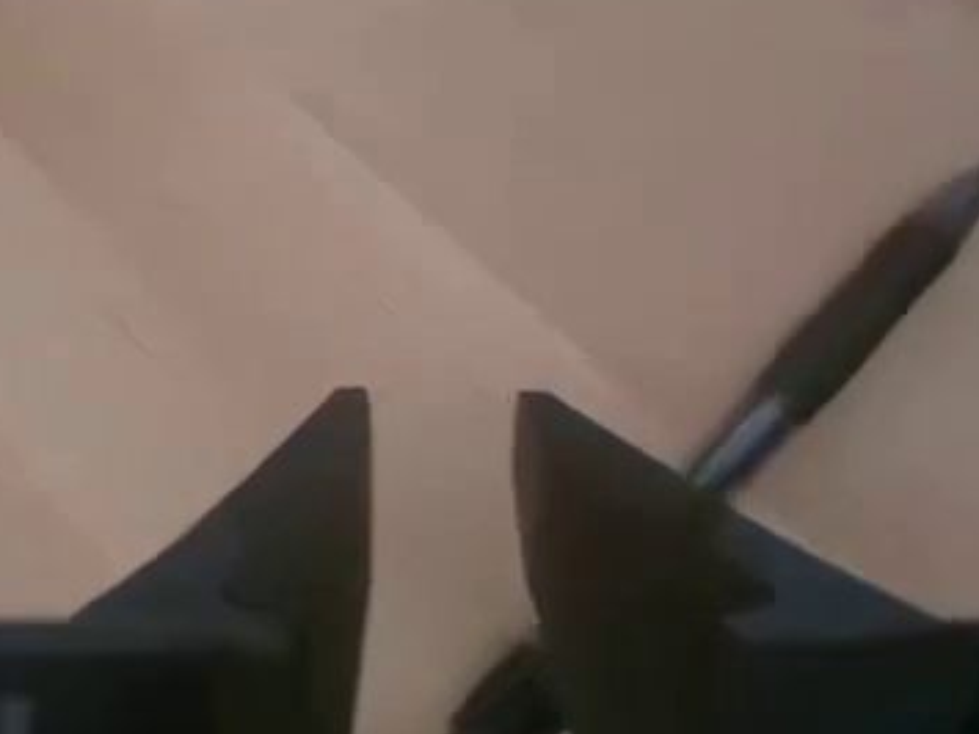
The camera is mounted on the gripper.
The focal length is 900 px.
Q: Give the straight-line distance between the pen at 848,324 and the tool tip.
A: Roughly 8.6 centimeters
